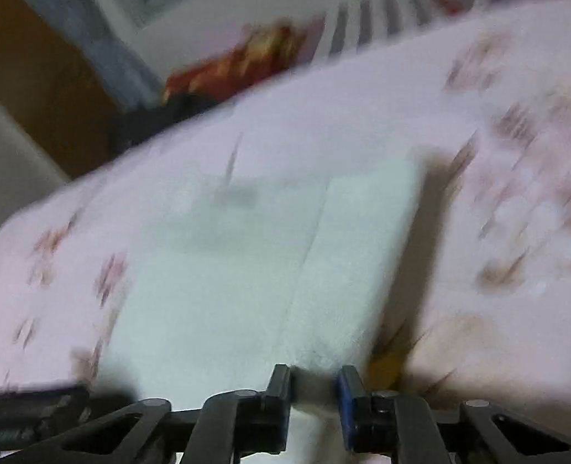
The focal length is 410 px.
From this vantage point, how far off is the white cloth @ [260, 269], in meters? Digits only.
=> 0.210
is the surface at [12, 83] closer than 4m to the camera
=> Yes.
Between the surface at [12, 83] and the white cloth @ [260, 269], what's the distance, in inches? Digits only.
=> 110.3
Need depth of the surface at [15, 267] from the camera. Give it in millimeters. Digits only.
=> 610
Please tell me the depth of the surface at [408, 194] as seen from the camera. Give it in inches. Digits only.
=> 8.1
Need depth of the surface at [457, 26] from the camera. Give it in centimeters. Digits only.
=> 38.2
